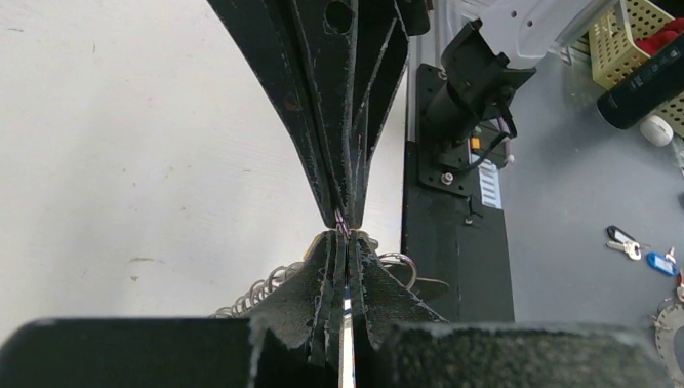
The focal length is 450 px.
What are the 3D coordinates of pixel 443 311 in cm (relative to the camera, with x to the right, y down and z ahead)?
(10.0, 11.6, 44.0)

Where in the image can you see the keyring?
(255, 294)

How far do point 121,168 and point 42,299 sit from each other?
0.123 m

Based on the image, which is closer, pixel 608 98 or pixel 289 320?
pixel 289 320

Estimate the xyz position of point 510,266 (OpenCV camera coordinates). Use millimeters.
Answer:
(189, 81, 496)

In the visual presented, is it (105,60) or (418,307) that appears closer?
(418,307)

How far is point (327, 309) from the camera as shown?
0.084 m

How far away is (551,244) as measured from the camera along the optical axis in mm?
534

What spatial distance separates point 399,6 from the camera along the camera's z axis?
16.3cm

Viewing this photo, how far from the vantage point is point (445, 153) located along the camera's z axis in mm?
531

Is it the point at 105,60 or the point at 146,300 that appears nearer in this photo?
the point at 146,300

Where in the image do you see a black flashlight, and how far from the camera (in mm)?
[676, 66], 607 mm

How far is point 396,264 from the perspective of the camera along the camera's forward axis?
445 millimetres

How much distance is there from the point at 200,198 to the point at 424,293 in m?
0.233

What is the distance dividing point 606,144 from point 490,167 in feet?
0.828

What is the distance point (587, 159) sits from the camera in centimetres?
63.9

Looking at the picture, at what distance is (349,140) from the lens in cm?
15.3

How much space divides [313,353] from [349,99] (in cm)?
10.6

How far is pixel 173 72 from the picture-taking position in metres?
0.466
